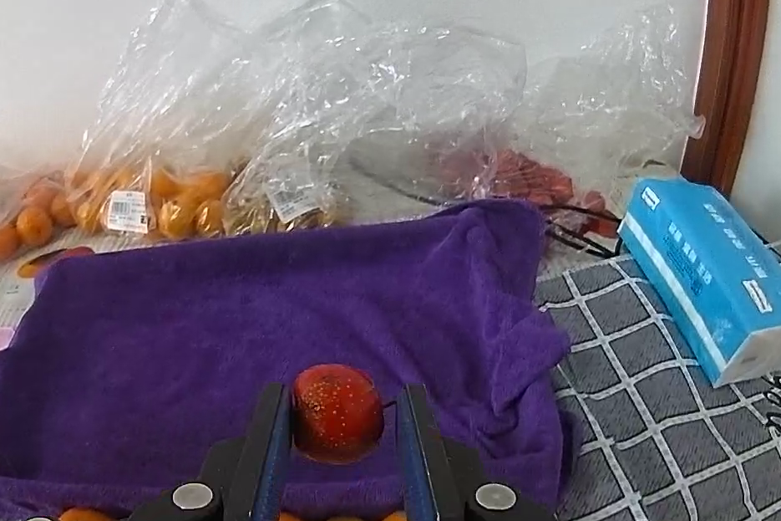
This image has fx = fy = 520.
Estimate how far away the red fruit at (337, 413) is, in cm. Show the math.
Actual span ~ 2.4 cm
Endpoints: (337, 364), (338, 463)
Span in the image = sqrt((338 - 337)**2 + (463 - 364)**2) = 99 px
Depth = focal length * actual span / span in the image = 520 * 2.4 / 99 = 12.6 cm
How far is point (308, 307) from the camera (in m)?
0.35
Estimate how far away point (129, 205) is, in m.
0.43
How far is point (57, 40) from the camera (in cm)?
42.7
